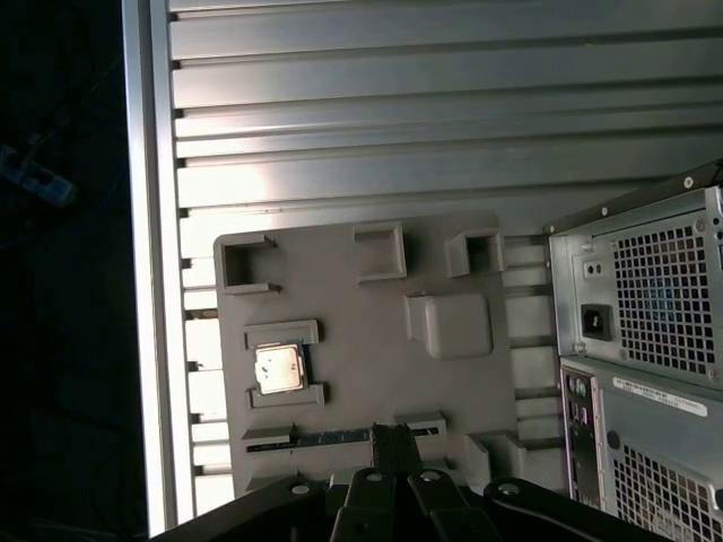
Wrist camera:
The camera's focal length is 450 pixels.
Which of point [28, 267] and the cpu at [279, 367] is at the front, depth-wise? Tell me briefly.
Closer: the cpu at [279, 367]
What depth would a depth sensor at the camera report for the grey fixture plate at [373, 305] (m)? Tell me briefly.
0.340 meters or so.
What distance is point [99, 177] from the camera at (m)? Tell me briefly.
I'd estimate 1.176 meters.
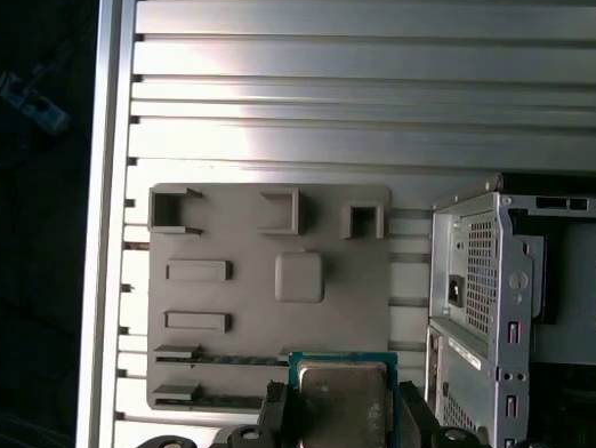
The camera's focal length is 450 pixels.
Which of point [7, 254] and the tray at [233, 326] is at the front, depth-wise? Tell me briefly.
Closer: the tray at [233, 326]
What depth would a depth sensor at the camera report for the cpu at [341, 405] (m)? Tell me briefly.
0.152 meters or so.
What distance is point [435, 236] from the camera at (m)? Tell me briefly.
I'd estimate 0.394 meters.
